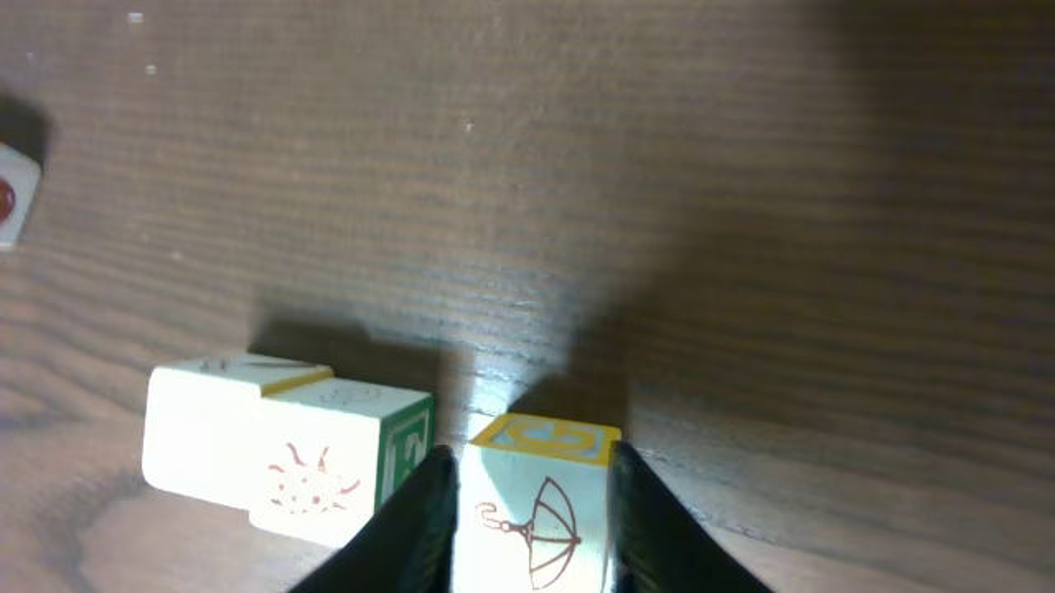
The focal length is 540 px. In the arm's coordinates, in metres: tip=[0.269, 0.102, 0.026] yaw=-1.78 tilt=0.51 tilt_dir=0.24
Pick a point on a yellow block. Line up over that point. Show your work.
Yellow block: pixel (536, 435)
Going straight down, the gripper lands at: (526, 483)
Error right in the image ≈ -0.002 m
Error up in the image ≈ 0.006 m
Image right, in the arm's axes = (cos(yaw), sin(yaw)) = (cos(-1.78), sin(-1.78)) = (-0.208, -0.978)
Image up, in the arm's axes = (-sin(yaw), cos(yaw)) = (0.978, -0.208)
Move = error right · image right + error up · image up = -0.002 · (-0.208, -0.978) + 0.006 · (0.978, -0.208) = (0.006, 0.001) m
Target = tip + move = (0.269, 0.102) + (0.006, 0.001) = (0.275, 0.103) m
Length of the move = √(0.006² + 0.001²) = 0.006 m
Lined up before the move (within 0.02 m)? 0.006 < 0.02, so yes
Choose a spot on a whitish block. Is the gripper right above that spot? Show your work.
Whitish block: pixel (346, 434)
Going straight down, the gripper lands at: (526, 483)
Error right in the image ≈ -0.041 m
Error up in the image ≈ 0.006 m
Image right, in the arm's axes = (cos(yaw), sin(yaw)) = (cos(-1.78), sin(-1.78)) = (-0.208, -0.978)
Image up, in the arm's axes = (-sin(yaw), cos(yaw)) = (0.978, -0.208)
Move = error right · image right + error up · image up = -0.041 · (-0.208, -0.978) + 0.006 · (0.978, -0.208) = (0.014, 0.039) m
Target = tip + move = (0.269, 0.102) + (0.014, 0.039) = (0.283, 0.141) m
Length of the move = √(0.014² + 0.039²) = 0.041 m
Lined up (within 0.02 m)? 0.041 ≥ 0.02, so no
